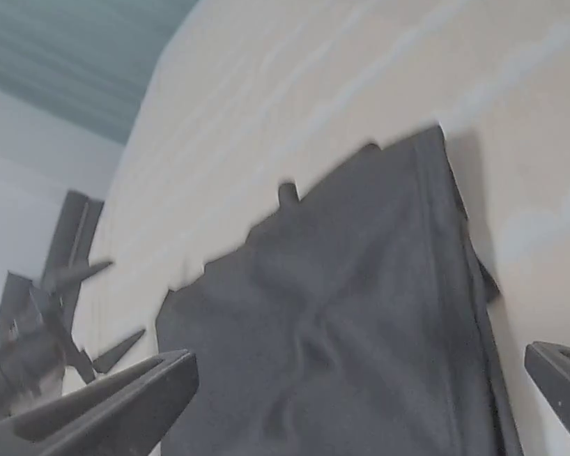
point (514, 28) camera range:
145 mm
measured depth of point (80, 70):
1952 mm
point (315, 31) distance from viewpoint:
324 mm
viewer distance to point (198, 431):
265 mm
lens-to-point (141, 299) distance:
519 mm
camera distance point (243, 62) minus point (446, 131):
300 mm
line length point (243, 62) to point (446, 131):
377 mm
